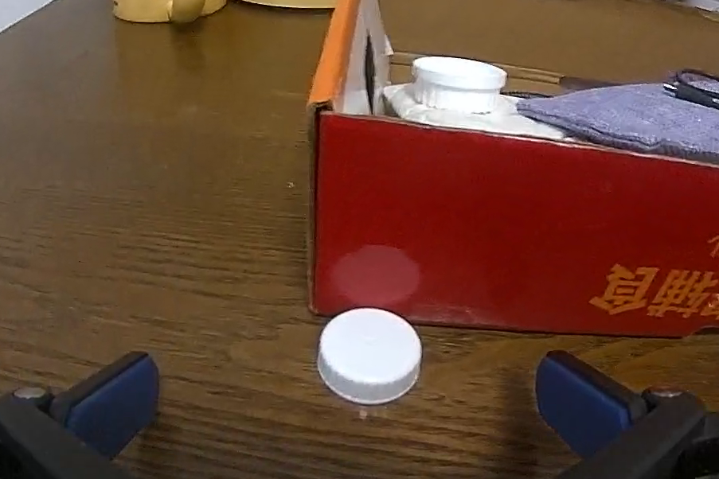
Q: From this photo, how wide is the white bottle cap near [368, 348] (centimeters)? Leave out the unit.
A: 2.9
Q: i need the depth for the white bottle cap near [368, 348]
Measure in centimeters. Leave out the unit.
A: 16.6
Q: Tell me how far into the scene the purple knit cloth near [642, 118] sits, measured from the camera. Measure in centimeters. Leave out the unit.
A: 20.1
